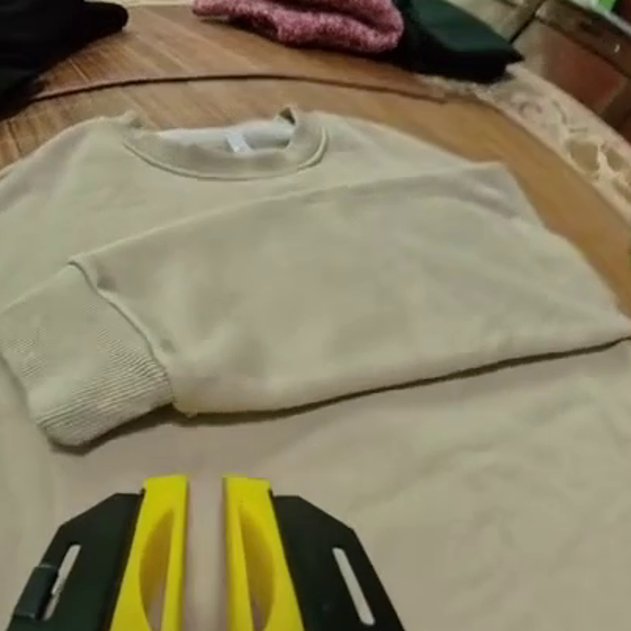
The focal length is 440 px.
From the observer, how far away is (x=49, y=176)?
0.39 metres

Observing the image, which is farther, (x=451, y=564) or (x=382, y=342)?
(x=382, y=342)

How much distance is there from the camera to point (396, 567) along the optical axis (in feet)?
0.74

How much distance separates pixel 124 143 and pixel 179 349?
0.29 m

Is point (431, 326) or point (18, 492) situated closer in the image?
point (18, 492)

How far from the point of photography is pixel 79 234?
1.129 ft

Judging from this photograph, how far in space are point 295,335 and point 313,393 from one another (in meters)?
0.04

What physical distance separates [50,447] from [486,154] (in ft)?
2.75

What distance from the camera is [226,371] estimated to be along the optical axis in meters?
0.25

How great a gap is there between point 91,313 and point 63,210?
0.16 metres

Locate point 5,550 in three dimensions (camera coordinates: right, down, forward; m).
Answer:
(-0.156, 0.109, 0.162)

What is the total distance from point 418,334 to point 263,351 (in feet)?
0.40

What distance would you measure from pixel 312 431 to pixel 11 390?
185mm

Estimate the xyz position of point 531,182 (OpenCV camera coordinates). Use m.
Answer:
(0.394, -0.265, 0.795)

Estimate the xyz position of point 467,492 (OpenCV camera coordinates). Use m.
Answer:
(0.104, 0.106, 0.272)

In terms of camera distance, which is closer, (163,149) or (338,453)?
(338,453)

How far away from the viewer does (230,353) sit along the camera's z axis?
0.27 metres

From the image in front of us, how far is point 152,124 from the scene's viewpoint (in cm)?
53.9

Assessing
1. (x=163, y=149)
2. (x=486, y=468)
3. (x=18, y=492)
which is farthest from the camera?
(x=163, y=149)

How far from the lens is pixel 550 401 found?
355 mm

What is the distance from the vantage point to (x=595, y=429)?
14.32 inches

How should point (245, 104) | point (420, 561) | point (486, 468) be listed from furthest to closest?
point (245, 104) → point (486, 468) → point (420, 561)

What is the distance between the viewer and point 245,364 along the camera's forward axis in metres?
0.27
